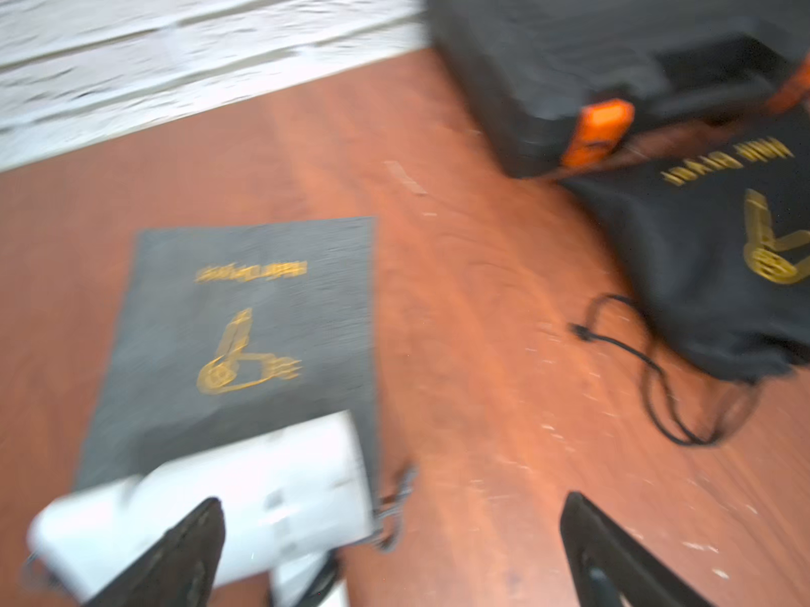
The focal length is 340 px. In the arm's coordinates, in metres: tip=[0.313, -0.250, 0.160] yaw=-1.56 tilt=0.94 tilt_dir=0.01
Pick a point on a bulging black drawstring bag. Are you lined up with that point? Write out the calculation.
Bulging black drawstring bag: pixel (732, 228)
Where the gripper would land if lowered straight down: (398, 501)
Error right in the image ≈ 0.255 m
Error up in the image ≈ 0.171 m
Image right, in the arm's axes = (cos(yaw), sin(yaw)) = (cos(-1.56), sin(-1.56)) = (0.011, -1.000)
Image up, in the arm's axes = (-sin(yaw), cos(yaw)) = (1.000, 0.011)
Move = error right × image right + error up × image up = 0.255 × (0.011, -1.000) + 0.171 × (1.000, 0.011) = (0.174, -0.253) m
Goal = tip + move = (0.313, -0.250) + (0.174, -0.253) = (0.487, -0.503) m
Distance to move = √(0.174² + (-0.253)²) = 0.307 m
Lined up (within 0.02 m)? 0.307 ≥ 0.02, so no
